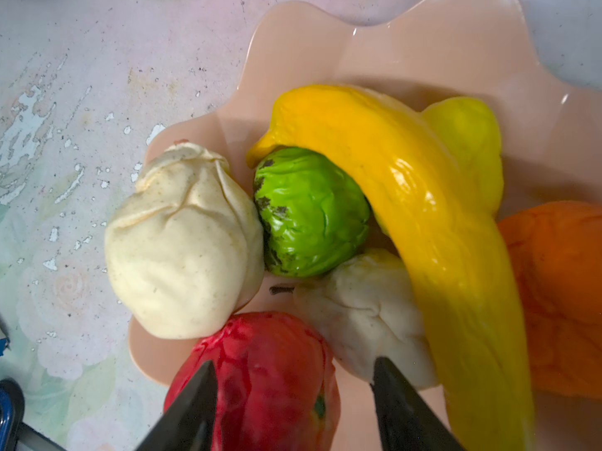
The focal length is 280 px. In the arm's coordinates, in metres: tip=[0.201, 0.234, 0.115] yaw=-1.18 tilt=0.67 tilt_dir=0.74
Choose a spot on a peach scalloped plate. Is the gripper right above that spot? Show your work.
Peach scalloped plate: pixel (447, 40)
Where the gripper would land: (297, 360)
Gap right in the image ≈ 0.072 m
Gap up in the image ≈ 0.138 m
Image right, in the arm's axes = (cos(yaw), sin(yaw)) = (cos(-1.18), sin(-1.18)) = (0.381, -0.925)
Image up, in the arm's axes = (-sin(yaw), cos(yaw)) = (0.925, 0.381)
Move = gap right × image right + gap up × image up = 0.072 × (0.381, -0.925) + 0.138 × (0.925, 0.381) = (0.155, -0.014) m
New position = tip + move = (0.201, 0.234) + (0.155, -0.014) = (0.356, 0.220) m
Distance to move = √(0.155² + (-0.014)²) = 0.156 m
Lined up (within 0.02 m)? 0.156 ≥ 0.02, so no
